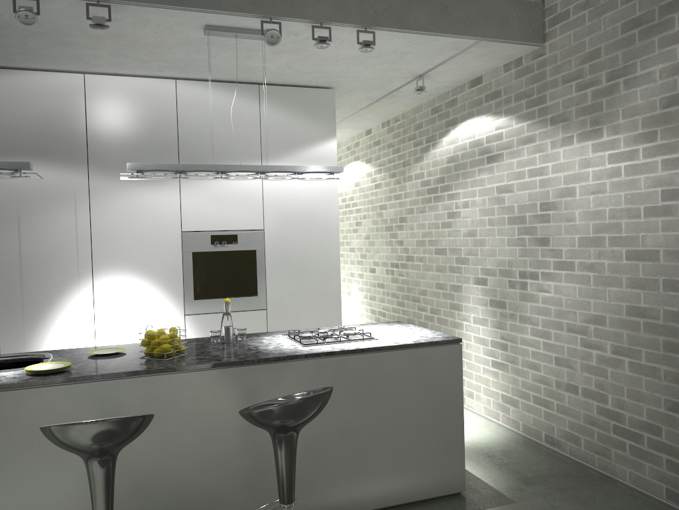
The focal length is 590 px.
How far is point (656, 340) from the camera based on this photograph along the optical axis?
3.50m

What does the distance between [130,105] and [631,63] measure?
144 inches

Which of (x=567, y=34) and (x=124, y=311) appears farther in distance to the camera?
(x=124, y=311)

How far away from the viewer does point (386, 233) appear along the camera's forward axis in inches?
277

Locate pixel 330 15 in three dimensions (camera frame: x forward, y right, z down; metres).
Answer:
(3.75, -0.06, -1.53)

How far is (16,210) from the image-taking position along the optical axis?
4.49 m

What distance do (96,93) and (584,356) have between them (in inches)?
164

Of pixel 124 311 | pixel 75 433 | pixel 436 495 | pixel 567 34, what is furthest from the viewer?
pixel 124 311

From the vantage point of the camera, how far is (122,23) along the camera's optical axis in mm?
3665

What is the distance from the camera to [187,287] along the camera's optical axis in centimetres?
493

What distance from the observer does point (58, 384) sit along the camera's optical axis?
2.89 m

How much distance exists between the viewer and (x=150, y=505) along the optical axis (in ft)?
9.96

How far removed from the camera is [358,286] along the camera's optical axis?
26.2 feet

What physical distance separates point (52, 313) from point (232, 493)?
2331 mm

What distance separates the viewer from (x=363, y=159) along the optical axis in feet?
25.1

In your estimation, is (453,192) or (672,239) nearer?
(672,239)

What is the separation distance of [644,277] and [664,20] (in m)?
1.49

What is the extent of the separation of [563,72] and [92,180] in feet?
12.0

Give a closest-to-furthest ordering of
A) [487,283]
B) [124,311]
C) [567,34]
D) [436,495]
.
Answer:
[436,495]
[567,34]
[124,311]
[487,283]

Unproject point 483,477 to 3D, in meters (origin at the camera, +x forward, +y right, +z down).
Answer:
(3.93, 0.96, 1.49)

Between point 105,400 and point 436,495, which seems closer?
point 105,400

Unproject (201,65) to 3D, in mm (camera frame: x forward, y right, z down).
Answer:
(4576, -1076, -1473)

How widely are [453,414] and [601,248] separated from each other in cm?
147
